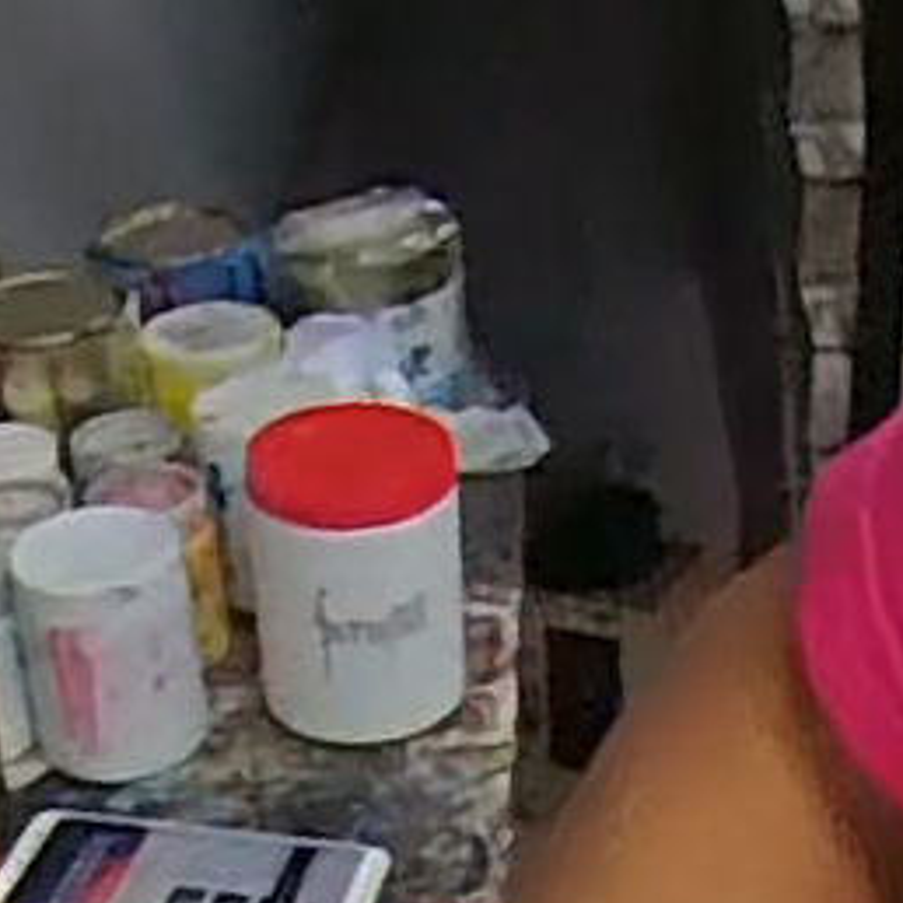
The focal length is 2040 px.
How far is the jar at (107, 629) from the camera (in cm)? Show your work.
Edge pixels: (86, 506), (134, 784)
Physical size ≈ 13.7 cm
Size in the image = √((134 - 86)² + (784 - 506)²) = 282 px
Distance from the camera = focal length · physical size / size in the image = 2040 · 13.7 / 282 = 99.1 cm
